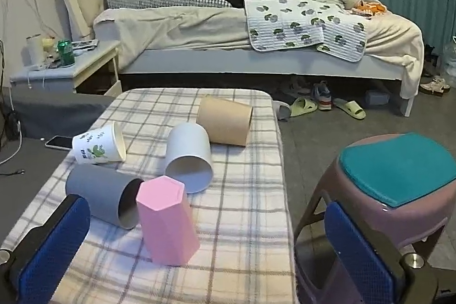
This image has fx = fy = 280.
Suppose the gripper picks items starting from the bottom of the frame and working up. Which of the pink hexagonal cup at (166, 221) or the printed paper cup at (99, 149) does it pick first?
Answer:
the pink hexagonal cup
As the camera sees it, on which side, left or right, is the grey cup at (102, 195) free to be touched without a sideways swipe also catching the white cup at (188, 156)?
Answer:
left
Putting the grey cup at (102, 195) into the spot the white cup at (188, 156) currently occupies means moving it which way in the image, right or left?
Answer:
right
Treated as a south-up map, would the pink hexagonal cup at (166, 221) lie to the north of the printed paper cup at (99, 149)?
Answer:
yes
